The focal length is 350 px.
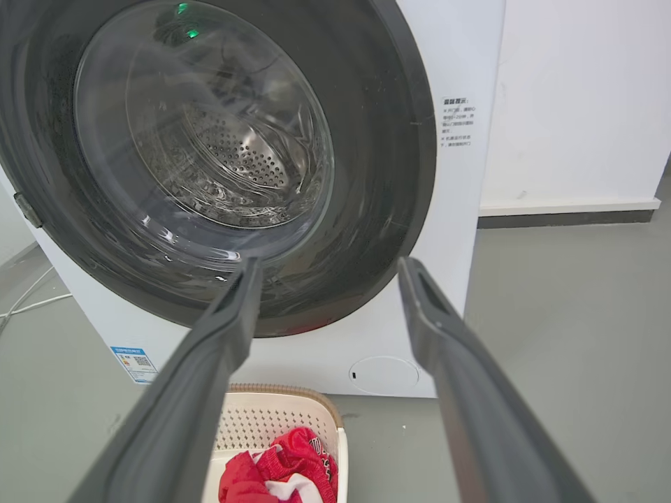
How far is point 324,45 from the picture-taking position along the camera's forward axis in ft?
0.903

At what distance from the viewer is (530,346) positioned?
2.306 feet

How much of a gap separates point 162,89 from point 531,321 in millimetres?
799

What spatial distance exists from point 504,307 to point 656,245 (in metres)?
0.489

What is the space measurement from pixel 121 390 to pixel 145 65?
0.675 metres

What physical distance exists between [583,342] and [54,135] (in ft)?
3.041

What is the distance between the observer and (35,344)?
878mm

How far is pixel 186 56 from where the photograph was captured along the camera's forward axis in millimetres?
356

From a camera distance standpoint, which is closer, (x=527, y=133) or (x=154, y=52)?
(x=154, y=52)

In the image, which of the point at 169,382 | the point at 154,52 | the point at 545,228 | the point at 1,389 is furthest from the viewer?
the point at 545,228

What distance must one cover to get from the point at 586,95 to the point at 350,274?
811mm

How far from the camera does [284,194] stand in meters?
0.452

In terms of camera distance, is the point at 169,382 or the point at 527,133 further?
the point at 527,133

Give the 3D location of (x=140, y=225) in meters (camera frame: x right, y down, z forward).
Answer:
(-0.262, -0.035, 0.452)

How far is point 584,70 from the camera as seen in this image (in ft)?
2.565

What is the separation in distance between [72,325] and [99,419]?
38.5 cm

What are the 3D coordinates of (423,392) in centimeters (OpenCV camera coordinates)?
(15.0, 24.2, 59.9)

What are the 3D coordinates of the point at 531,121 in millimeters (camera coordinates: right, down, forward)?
(490, -326, 868)

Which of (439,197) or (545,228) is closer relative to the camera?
(439,197)

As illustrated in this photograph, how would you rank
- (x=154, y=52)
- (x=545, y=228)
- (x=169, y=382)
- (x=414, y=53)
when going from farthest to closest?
(x=545, y=228) > (x=154, y=52) > (x=414, y=53) > (x=169, y=382)

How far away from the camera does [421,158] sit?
0.999ft

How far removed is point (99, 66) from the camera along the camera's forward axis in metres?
0.346

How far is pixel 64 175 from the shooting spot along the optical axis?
0.397 meters
